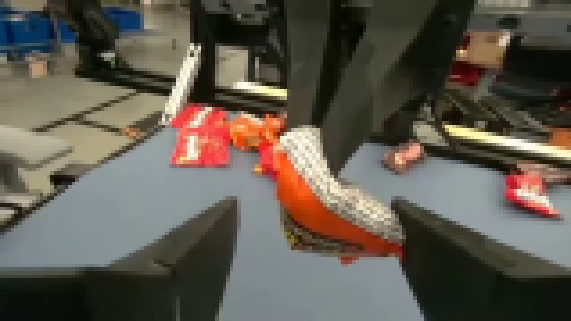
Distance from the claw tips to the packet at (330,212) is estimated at 27 mm.
